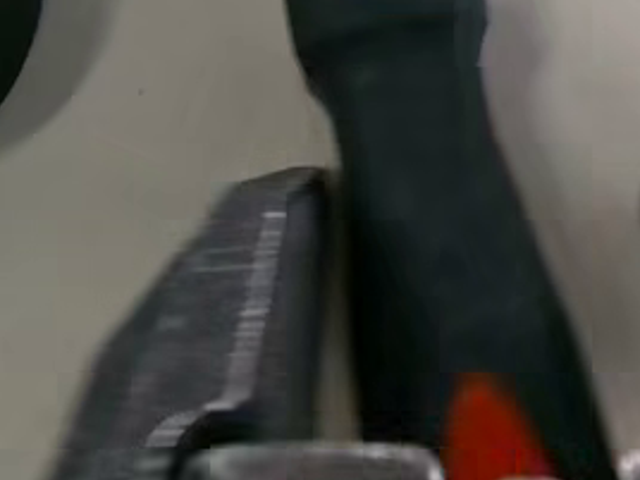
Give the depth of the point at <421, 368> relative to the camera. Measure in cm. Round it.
9 cm.
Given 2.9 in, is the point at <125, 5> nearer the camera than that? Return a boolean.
False
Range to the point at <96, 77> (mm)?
119 mm.
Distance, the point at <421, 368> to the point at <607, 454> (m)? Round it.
0.02 m.
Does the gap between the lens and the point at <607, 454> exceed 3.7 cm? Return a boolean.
True
